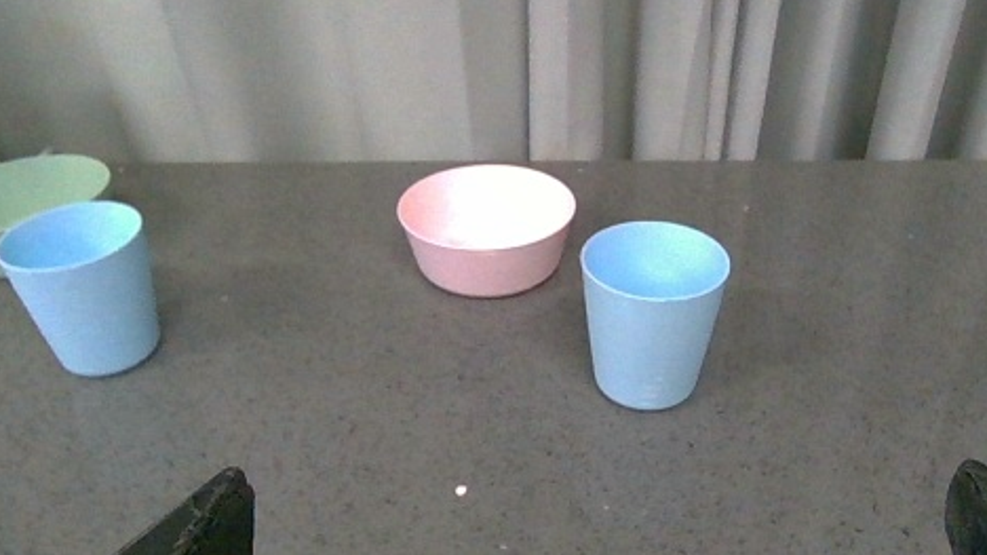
Compared with the fingertips, the blue cup at (656, 277) sits off to the side by 2.5 inches right.
In the pointing direction, the distance still to close between the jaws and the blue cup at (656, 277) is 13.6 inches.
